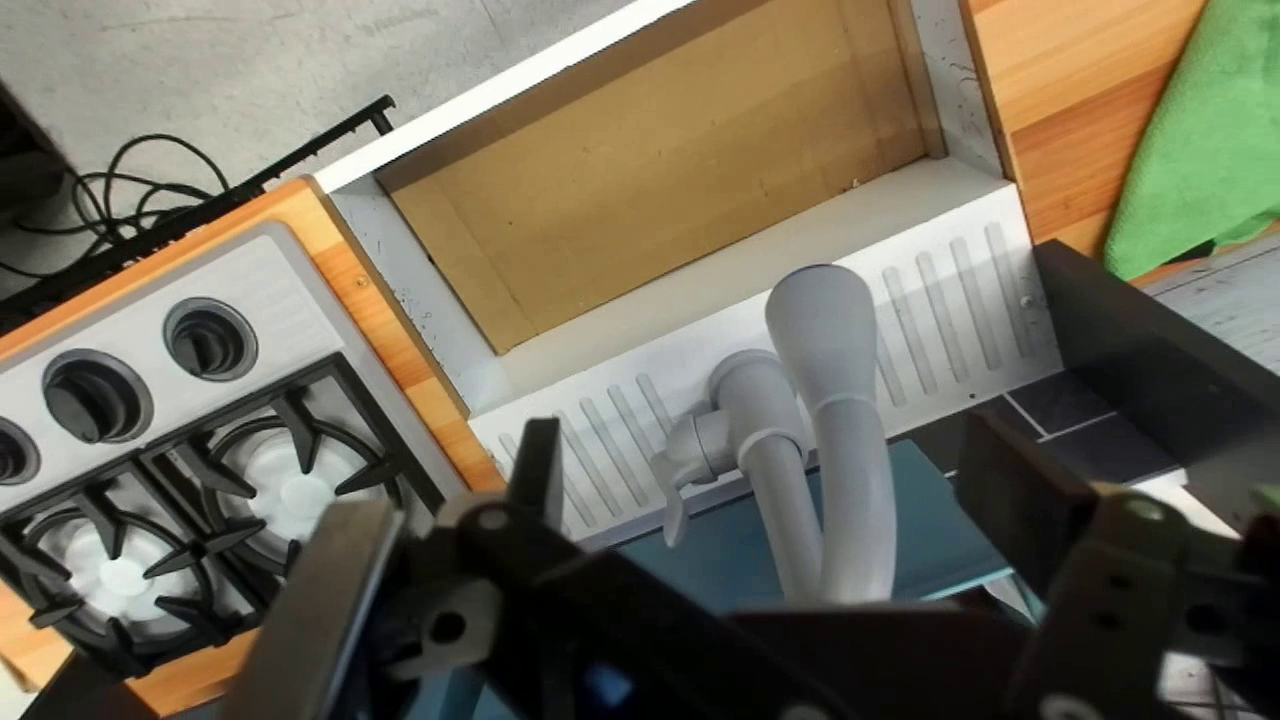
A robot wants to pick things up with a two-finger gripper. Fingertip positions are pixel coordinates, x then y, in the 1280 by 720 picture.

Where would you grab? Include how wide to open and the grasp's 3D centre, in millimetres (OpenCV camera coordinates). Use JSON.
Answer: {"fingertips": [[164, 306], [245, 381]], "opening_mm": 53, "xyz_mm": [-227, -8, 385]}

